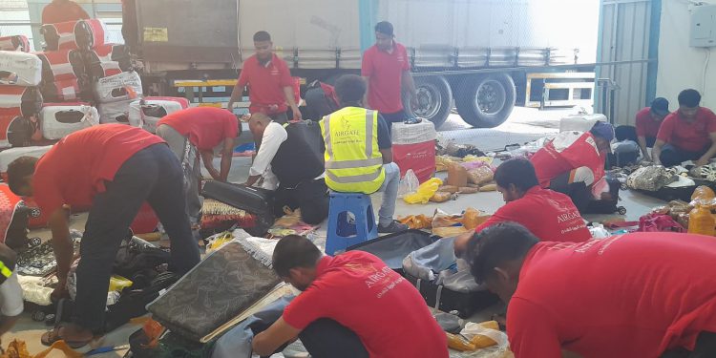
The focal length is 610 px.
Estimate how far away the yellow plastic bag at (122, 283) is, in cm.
396.3
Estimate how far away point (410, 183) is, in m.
6.98
